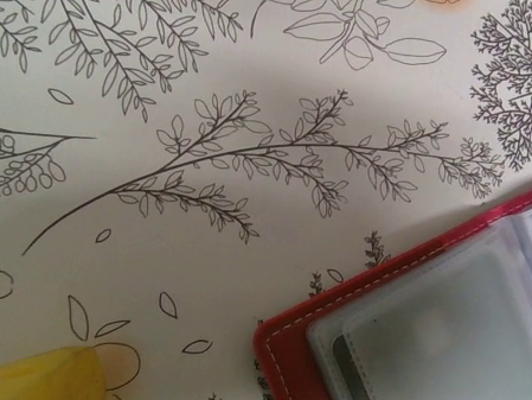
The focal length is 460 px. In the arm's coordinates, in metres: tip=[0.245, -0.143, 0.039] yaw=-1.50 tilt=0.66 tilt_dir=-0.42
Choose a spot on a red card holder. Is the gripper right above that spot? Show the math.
Red card holder: at (282, 345)
Where the gripper would land: (304, 348)
Gap right in the picture ≈ -0.005 m
Gap up in the picture ≈ 0.000 m
Picture right, in the arm's axes = (cos(yaw), sin(yaw)) = (cos(-1.50), sin(-1.50)) = (0.071, -0.997)
Picture up, in the arm's axes = (-sin(yaw), cos(yaw)) = (0.997, 0.071)
Move = gap right × picture right + gap up × picture up = -0.005 × (0.071, -0.997) + 0.000 × (0.997, 0.071) = (0.000, 0.005) m
Target = tip + move = (0.245, -0.143) + (0.000, 0.005) = (0.245, -0.138) m
Length of the move = √(0.000² + 0.005²) = 0.005 m
Lined up (within 0.02 m)? 0.005 < 0.02, so yes
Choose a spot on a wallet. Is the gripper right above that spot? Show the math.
Wallet: at (410, 372)
Where the gripper would land: (304, 348)
Gap right in the picture ≈ 0.027 m
Gap up in the picture ≈ -0.007 m
Picture right, in the arm's axes = (cos(yaw), sin(yaw)) = (cos(-1.50), sin(-1.50)) = (0.071, -0.997)
Picture up, in the arm's axes = (-sin(yaw), cos(yaw)) = (0.997, 0.071)
Move = gap right × picture right + gap up × picture up = 0.027 × (0.071, -0.997) + (-0.007) × (0.997, 0.071) = (-0.005, -0.027) m
Target = tip + move = (0.245, -0.143) + (-0.005, -0.027) = (0.240, -0.170) m
Length of the move = √((-0.005)² + (-0.027)²) = 0.027 m
Lined up (within 0.02 m)? 0.027 ≥ 0.02, so no
